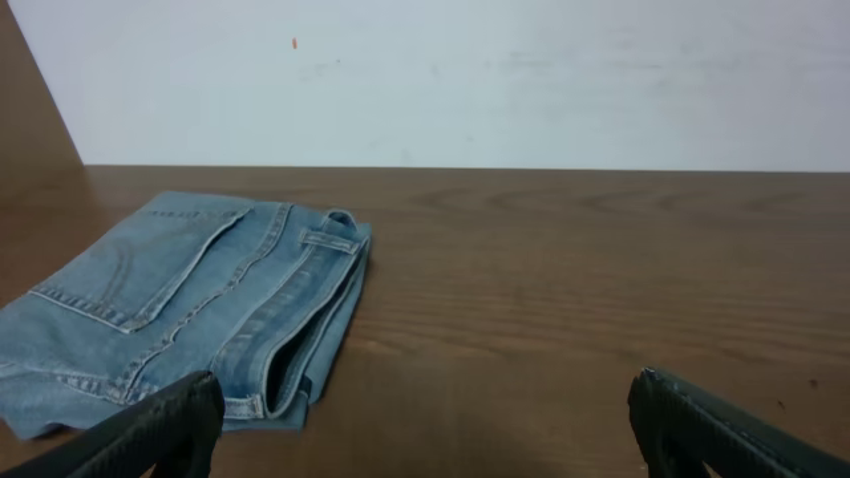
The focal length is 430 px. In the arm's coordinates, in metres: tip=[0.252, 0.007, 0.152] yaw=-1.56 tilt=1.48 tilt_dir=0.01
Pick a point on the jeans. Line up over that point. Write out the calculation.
Jeans: at (214, 287)
Where the gripper would land: below the picture
Gap right in the picture: about -0.151 m
Gap up in the picture: about 0.180 m
Picture right, in the arm's axes = (cos(yaw), sin(yaw)) = (cos(-1.56), sin(-1.56)) = (0.011, -1.000)
Picture up, in the arm's axes = (-sin(yaw), cos(yaw)) = (1.000, 0.011)
Move = gap right * picture right + gap up * picture up = -0.151 * (0.011, -1.000) + 0.180 * (1.000, 0.011) = (0.178, 0.153) m
Goal = tip + move = (0.252, 0.007) + (0.178, 0.153) = (0.430, 0.160) m
Distance to move = sqrt(0.178^2 + 0.153^2) = 0.235 m
Lined up before moving (within 0.02 m)? 0.235 >= 0.02, so no
